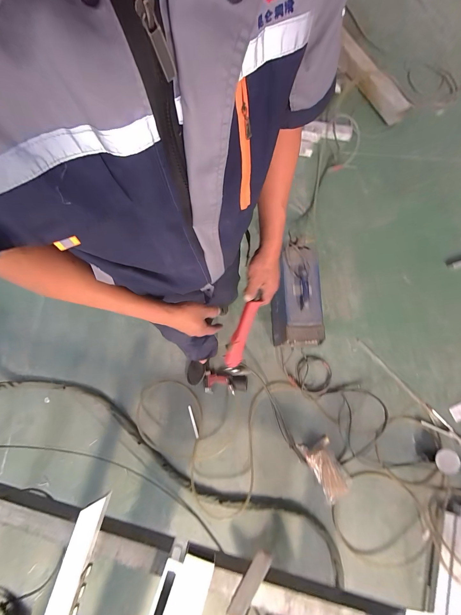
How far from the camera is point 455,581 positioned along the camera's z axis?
108.3 centimetres

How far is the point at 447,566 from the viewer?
1108mm

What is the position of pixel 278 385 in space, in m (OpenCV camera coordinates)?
(0.265, 0.428, 1.336)

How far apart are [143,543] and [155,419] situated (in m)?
0.526

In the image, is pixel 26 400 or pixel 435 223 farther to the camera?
pixel 435 223

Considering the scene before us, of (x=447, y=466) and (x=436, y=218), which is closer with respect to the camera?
(x=447, y=466)

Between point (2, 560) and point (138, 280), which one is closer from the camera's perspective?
point (138, 280)

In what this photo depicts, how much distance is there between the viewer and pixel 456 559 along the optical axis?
1094 millimetres

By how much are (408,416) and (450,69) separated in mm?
2154

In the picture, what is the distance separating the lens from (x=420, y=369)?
4.433 feet

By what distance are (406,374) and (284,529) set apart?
1029 millimetres

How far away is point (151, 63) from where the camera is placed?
0.148 meters

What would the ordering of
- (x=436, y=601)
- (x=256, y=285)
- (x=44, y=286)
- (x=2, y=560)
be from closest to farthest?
(x=44, y=286)
(x=256, y=285)
(x=436, y=601)
(x=2, y=560)

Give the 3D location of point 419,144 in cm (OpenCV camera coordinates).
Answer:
(117.1, -101.1, 149.9)

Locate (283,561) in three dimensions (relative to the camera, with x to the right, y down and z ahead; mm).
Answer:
(260, 1237, 1180)

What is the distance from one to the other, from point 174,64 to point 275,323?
1.218 m

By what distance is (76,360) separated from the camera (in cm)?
137.7

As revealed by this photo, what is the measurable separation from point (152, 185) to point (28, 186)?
0.092 meters

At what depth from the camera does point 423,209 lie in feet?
4.948

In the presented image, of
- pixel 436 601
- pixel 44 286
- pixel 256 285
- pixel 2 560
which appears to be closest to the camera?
pixel 44 286

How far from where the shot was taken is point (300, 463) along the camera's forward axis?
1259mm

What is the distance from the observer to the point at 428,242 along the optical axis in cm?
148.6

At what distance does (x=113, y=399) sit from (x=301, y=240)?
129.1 centimetres
